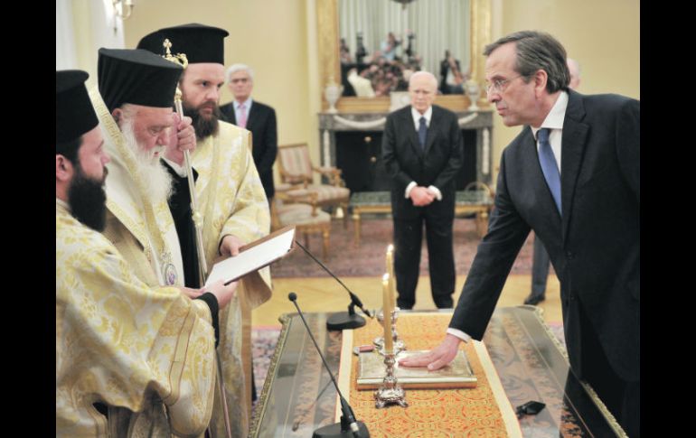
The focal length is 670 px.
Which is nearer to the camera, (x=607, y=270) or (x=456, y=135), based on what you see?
(x=607, y=270)

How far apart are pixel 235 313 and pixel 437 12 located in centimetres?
804

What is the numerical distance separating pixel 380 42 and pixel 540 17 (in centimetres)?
236

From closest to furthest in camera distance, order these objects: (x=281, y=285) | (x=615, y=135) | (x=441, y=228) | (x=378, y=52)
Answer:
1. (x=615, y=135)
2. (x=441, y=228)
3. (x=281, y=285)
4. (x=378, y=52)

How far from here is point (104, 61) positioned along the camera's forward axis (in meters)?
2.21

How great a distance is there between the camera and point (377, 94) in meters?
10.2

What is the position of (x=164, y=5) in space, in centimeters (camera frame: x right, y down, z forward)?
(-266, -310, 966)

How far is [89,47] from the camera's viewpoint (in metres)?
4.30

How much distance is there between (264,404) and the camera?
2.15 meters

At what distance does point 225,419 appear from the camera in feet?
8.14

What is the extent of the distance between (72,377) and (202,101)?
1671 millimetres

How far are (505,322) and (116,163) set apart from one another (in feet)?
5.88

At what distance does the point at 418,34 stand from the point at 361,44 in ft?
2.92

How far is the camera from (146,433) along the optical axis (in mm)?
1912

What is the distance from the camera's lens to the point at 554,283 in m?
6.45

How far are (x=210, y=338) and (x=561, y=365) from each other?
131 centimetres

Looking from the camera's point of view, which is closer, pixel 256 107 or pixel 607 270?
pixel 607 270

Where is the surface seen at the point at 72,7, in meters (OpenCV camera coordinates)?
(-1.76, -1.35, 4.26)

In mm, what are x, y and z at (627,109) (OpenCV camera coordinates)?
(856, -335, 2035)

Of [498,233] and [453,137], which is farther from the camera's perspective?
[453,137]

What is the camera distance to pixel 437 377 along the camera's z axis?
218 cm

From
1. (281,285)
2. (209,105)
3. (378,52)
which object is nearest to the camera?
(209,105)

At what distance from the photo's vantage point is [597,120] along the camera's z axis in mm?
2078
